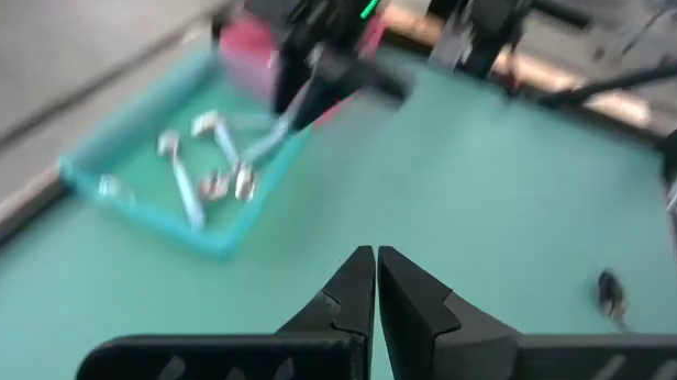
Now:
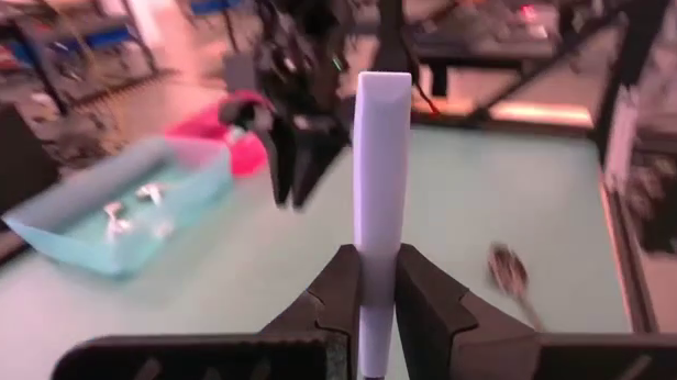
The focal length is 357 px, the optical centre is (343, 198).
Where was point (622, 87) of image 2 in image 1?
out of view
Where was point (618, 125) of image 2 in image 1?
out of view
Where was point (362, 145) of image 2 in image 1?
moved
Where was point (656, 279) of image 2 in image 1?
out of view
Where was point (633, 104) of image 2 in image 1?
out of view
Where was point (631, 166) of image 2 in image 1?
out of view
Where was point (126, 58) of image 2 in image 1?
out of view
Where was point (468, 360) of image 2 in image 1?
on the gripper
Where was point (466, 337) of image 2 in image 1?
on the gripper
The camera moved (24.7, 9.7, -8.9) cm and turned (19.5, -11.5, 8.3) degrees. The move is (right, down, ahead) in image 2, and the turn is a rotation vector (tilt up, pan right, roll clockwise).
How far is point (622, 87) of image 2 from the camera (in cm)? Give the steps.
Match in image 1: out of view, so can't triangulate
Estimated depth: about 51.1 cm
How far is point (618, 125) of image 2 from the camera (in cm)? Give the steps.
Match in image 1: out of view, so can't triangulate
Estimated depth: about 51.9 cm
